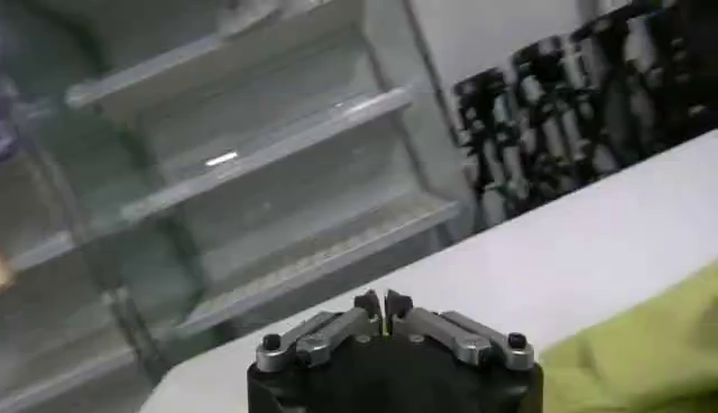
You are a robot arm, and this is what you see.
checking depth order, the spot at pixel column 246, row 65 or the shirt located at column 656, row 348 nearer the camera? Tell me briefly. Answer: Going with the shirt located at column 656, row 348.
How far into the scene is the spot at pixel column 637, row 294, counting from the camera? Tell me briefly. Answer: That's 35.3 cm.
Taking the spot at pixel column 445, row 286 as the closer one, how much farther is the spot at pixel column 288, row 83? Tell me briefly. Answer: It's 88.1 cm deeper.
